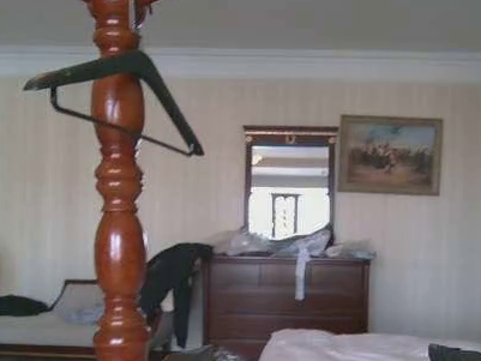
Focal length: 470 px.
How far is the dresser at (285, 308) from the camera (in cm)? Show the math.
Physical size ≈ 114.5 cm
Edge pixels: (204, 307), (368, 310)
Apparent size = √((368 − 204)² + (310 − 307)²) = 164 px
Depth = focal length × physical size / apparent size = 470 × 114.5 / 164 = 328.1 cm
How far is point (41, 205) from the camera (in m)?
3.82
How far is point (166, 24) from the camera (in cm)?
332.5
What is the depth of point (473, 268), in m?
3.77
